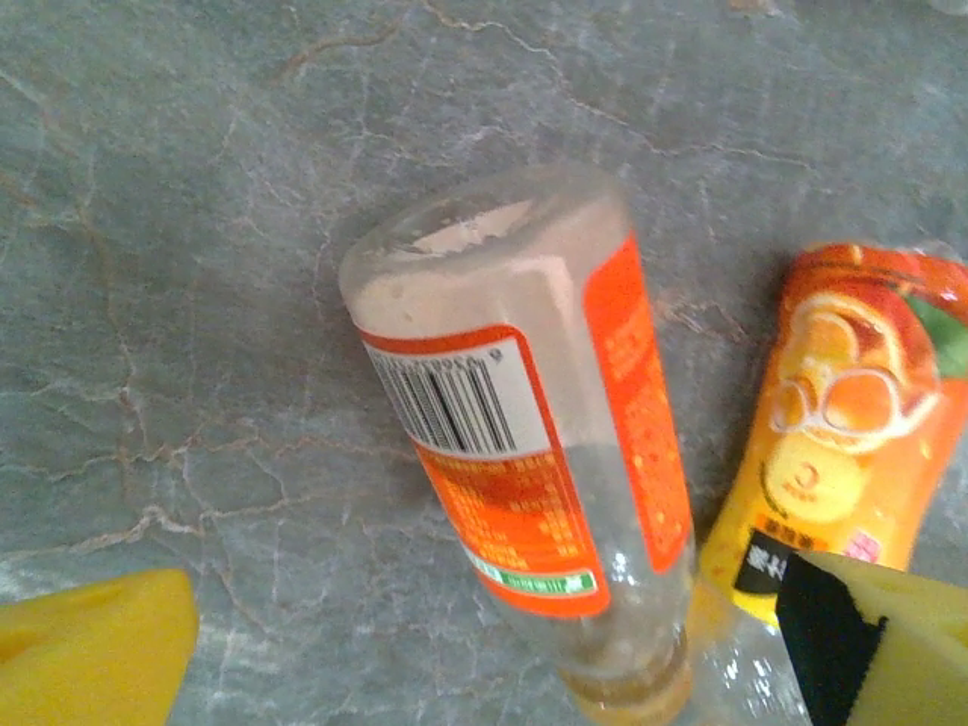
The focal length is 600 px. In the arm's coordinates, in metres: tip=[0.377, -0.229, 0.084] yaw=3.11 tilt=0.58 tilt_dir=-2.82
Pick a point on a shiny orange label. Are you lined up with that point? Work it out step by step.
Shiny orange label: at (616, 298)
Where the gripper would land: (343, 443)
Error right in the picture ≈ 0.033 m
Error up in the picture ≈ 0.041 m
Picture right, in the arm's axes = (cos(yaw), sin(yaw)) = (cos(3.11), sin(3.11)) = (-1.000, 0.032)
Picture up, in the arm's axes = (-sin(yaw), cos(yaw)) = (-0.032, -1.000)
Move = error right × picture right + error up × picture up = 0.033 × (-1.000, 0.032) + 0.041 × (-0.032, -1.000) = (-0.034, -0.040) m
New position = tip + move = (0.377, -0.229) + (-0.034, -0.040) = (0.343, -0.269) m
Distance to move = √((-0.034)² + (-0.040)²) = 0.052 m
Lined up (within 0.02 m)? 0.052 ≥ 0.02, so no
